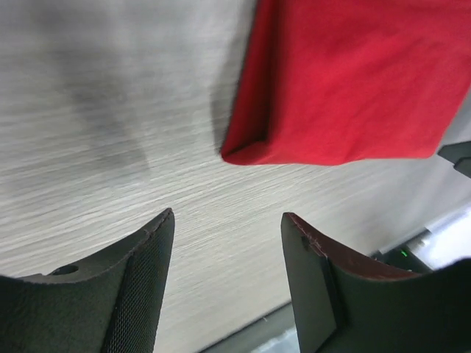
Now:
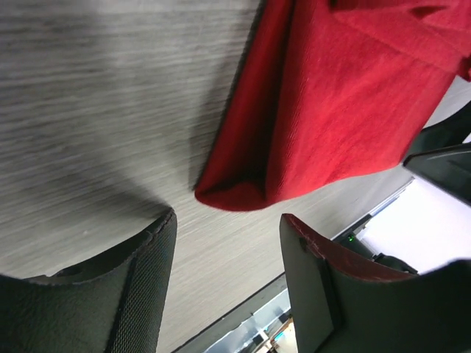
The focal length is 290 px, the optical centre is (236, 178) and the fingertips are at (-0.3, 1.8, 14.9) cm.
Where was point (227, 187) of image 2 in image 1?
[245, 146]
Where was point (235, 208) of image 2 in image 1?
[250, 162]
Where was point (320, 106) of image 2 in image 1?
[314, 72]
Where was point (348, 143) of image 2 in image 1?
[361, 118]
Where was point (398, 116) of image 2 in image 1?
[412, 96]
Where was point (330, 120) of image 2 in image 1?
[334, 91]
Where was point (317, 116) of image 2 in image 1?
[313, 81]
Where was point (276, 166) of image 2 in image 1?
[274, 118]
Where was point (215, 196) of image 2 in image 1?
[235, 155]
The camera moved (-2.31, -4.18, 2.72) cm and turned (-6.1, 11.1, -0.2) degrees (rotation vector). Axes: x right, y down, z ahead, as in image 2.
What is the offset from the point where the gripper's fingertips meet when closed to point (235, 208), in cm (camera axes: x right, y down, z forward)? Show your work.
Same point in image 1: (250, 162)
Lens distortion: small
Corrected for the turn = (250, 162) rotated by (6.1, -11.1, 0.2) degrees = (193, 130)
Disparity in y = 130 - 208 = -78 px
Pixels from centre = 130 - 178 = -48 px
Depth = (focal length * move down - pixels from centre * move ahead) / disparity = (290 * (-4.18) - (-48) * 2.72) / (-78) = (-1212.2 - (-130.56)) / (-78) = -1081.64 / (-78) = 13.9 cm
Right of the camera = (x - centre x) * depth / focal length = (235 - 236) * 13.9 / 290 = 0.0 cm
Down from the camera = (y - centre y) * depth / focal length = (208 - 178) * 13.9 / 290 = 1.4 cm
Offset = (right, down, depth) - fingertips = (0.0, 1.4, 13.9) - (-0.3, 1.8, 14.9) = (0.3, -0.4, -1.0) cm
Is that point where the fingertips would close? maybe
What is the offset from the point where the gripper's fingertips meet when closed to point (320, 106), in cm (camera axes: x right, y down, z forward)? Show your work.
Same point in image 1: (314, 72)
Lens distortion: small
Corrected for the turn = (314, 72) rotated by (6.1, -11.1, 0.2) degrees = (259, 40)
Disparity in y = 40 - 106 = -66 px
Pixels from centre = 40 - 178 = -138 px
Depth = (focal length * move down - pixels from centre * move ahead) / disparity = (290 * (-4.18) - (-138) * 2.72) / (-66) = (-1212.2 - (-375.36)) / (-66) = -836.84 / (-66) = 12.7 cm
Right of the camera = (x - centre x) * depth / focal length = (320 - 236) * 12.7 / 290 = 3.7 cm
Down from the camera = (y - centre y) * depth / focal length = (106 - 178) * 12.7 / 290 = -3.2 cm
Offset = (right, down, depth) - fingertips = (3.7, -3.2, 12.7) - (-0.3, 1.8, 14.9) = (4.0, -5.0, -2.2) cm
Is that point where the fingertips would close? no
